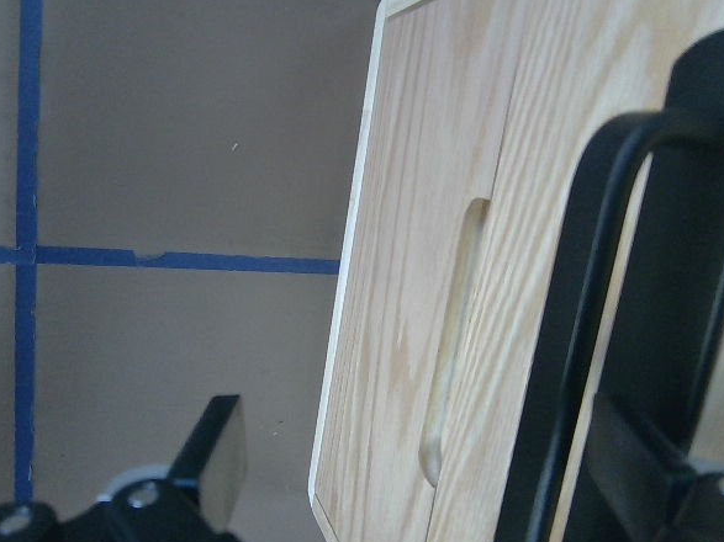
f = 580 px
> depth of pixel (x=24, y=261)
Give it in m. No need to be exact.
0.32 metres
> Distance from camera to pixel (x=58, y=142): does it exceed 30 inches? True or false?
False
